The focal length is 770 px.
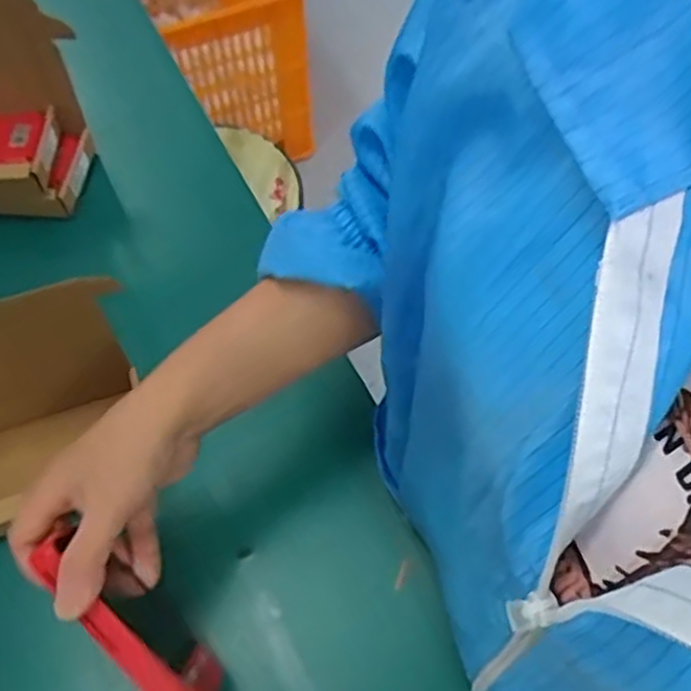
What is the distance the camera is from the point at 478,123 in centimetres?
25.0

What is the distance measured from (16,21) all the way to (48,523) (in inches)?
16.41

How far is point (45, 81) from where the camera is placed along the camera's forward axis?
66.5 centimetres

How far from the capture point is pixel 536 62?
0.213 metres

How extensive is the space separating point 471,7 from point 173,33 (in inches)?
57.15

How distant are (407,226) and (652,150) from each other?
0.423 feet

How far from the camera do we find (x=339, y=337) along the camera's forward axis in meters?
0.426

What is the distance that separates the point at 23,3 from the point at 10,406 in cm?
31.5

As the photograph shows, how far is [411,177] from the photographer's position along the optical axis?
289mm

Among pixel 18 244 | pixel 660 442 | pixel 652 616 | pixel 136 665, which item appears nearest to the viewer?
pixel 652 616

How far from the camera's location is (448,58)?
0.820 feet

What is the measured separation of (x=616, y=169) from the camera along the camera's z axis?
0.634 feet

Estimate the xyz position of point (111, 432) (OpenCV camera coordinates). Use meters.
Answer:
(-0.120, 0.044, 0.391)

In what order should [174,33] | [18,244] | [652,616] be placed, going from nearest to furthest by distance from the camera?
1. [652,616]
2. [18,244]
3. [174,33]

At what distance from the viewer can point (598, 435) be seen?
199 millimetres

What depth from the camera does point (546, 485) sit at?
0.234m

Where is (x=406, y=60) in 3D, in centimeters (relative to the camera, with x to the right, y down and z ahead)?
(2.6, -12.3, 33.3)

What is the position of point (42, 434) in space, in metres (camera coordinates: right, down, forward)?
(-0.219, 0.064, 0.553)

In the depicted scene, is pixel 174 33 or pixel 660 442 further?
pixel 174 33

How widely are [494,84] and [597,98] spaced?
43mm

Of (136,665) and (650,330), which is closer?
(650,330)

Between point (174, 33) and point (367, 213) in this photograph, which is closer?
point (367, 213)

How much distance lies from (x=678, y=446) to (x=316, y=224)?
0.254 metres
